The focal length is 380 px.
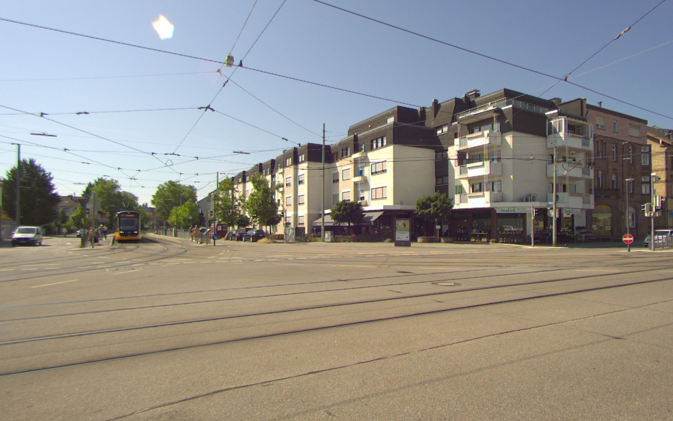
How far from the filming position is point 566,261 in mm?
15904

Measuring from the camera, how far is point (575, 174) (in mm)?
39053

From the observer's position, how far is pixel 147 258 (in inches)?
696

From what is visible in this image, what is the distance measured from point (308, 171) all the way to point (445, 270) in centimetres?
4038

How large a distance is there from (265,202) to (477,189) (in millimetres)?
22309

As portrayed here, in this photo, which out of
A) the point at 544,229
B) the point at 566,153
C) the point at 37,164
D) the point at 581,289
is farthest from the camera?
the point at 37,164

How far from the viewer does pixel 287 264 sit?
1407cm

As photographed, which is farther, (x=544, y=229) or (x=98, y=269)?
(x=544, y=229)

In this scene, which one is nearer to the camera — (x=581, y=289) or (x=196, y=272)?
(x=581, y=289)

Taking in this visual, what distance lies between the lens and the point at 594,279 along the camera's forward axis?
35.3 ft

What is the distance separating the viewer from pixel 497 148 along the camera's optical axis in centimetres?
3692

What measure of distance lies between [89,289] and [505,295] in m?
9.53

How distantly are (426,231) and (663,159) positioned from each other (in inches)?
1423

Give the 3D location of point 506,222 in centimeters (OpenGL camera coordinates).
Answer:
(1640, -108, -3708)

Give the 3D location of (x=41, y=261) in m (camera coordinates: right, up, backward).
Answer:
(-12.92, -2.13, -16.69)

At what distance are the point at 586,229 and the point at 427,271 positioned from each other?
3674 centimetres

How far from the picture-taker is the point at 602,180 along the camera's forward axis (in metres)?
44.1

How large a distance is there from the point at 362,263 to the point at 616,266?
9.16 m

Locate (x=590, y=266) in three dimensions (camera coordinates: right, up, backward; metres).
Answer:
(9.07, -1.94, -13.71)

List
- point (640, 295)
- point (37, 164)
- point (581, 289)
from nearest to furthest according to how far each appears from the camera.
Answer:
point (640, 295)
point (581, 289)
point (37, 164)

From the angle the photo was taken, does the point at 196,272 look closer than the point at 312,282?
No

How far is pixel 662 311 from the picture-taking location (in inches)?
260

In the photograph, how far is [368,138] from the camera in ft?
148
